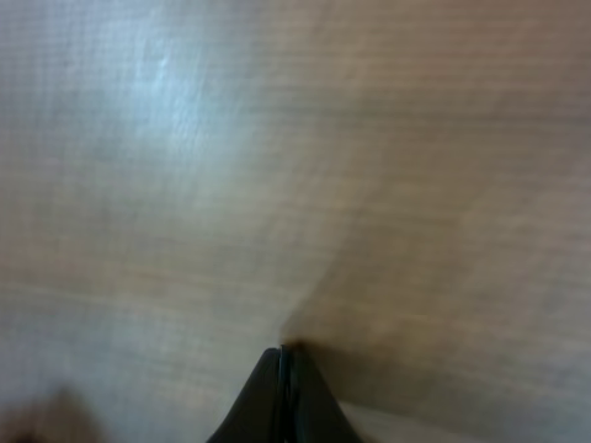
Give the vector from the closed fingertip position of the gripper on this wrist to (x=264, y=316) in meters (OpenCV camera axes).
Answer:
(-0.006, -0.012, 0.001)

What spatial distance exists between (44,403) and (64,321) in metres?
0.032

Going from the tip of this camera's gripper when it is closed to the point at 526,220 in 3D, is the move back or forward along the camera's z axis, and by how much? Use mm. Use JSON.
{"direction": "back", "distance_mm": 18}

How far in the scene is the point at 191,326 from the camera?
0.102 m

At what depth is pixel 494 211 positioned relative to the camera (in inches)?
3.05

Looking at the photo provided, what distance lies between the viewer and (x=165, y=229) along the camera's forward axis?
0.098 meters

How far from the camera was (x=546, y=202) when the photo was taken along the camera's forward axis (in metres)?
0.075

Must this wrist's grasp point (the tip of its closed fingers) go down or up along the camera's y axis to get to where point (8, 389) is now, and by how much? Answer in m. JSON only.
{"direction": "down", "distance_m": 0.020}

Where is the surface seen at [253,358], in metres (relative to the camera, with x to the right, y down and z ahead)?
(-0.011, 0.034, 0.099)

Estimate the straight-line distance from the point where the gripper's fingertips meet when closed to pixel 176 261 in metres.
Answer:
0.037

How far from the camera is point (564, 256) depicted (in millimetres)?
76

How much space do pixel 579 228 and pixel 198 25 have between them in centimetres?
8.6

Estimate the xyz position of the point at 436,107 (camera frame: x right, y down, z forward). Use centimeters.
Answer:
(2.7, -2.2, 7.6)

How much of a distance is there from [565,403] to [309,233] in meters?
0.063

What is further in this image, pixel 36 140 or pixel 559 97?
pixel 36 140

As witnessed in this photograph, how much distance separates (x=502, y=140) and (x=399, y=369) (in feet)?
0.173

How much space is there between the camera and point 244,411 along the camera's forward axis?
63 mm

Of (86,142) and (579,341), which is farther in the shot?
(86,142)

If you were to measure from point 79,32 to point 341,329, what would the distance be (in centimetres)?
9.3

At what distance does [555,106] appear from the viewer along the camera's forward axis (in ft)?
0.234

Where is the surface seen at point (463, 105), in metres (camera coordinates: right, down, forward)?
(0.031, -0.022, 0.075)

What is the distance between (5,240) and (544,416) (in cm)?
14.4

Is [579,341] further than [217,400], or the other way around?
[217,400]

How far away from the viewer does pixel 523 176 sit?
0.075 m

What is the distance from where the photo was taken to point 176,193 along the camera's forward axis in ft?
0.312
